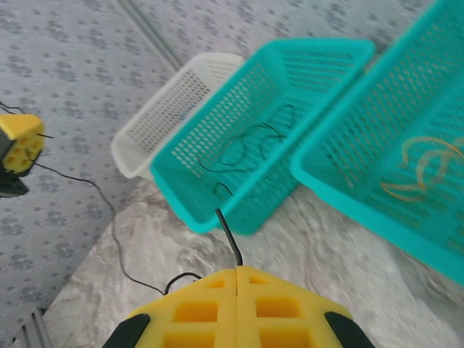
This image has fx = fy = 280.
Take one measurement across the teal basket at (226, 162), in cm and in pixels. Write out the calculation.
True size: about 35.1 cm
Opposite edges: (181, 219), (348, 39)
Apparent size = sqrt((348 - 181)^2 + (219 - 39)^2) = 246 px
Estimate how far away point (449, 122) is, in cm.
35.5
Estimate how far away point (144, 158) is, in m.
0.740
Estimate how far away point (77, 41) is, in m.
0.666
